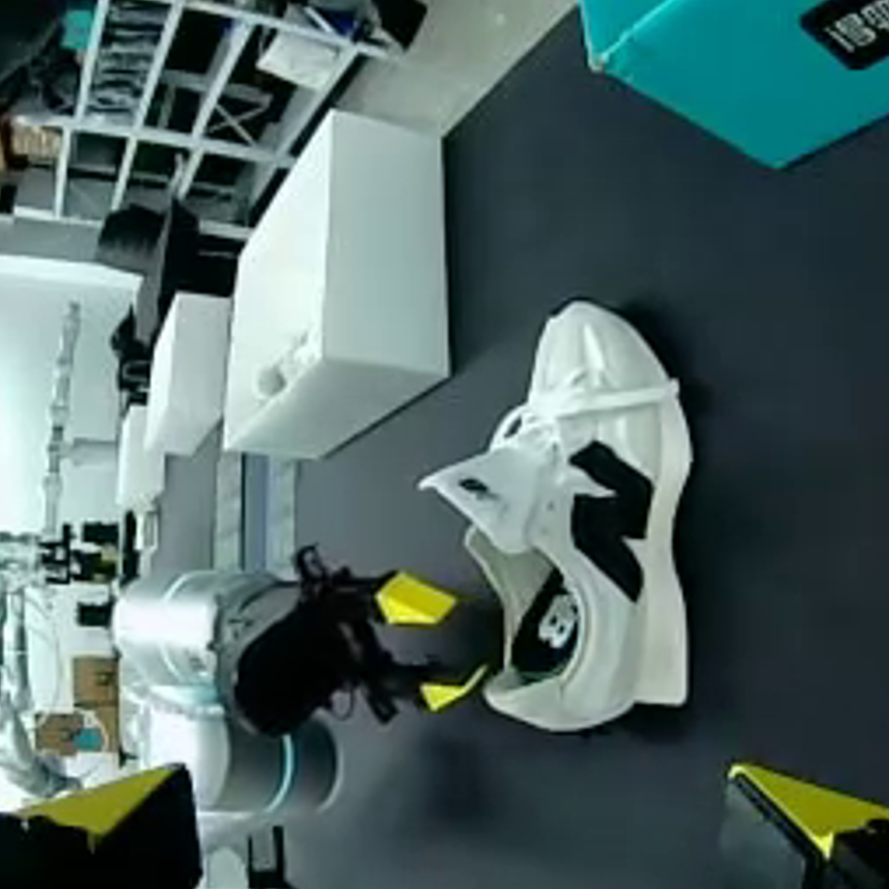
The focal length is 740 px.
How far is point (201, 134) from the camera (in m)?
3.766
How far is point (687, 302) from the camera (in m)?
0.467
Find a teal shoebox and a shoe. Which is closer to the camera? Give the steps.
Teal shoebox: at (796, 50), depth ≈ 28.8 cm
Shoe: at (568, 505), depth ≈ 43.6 cm
Comparison: 28.8 < 43.6
Closer: teal shoebox
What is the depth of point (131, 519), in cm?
354.8
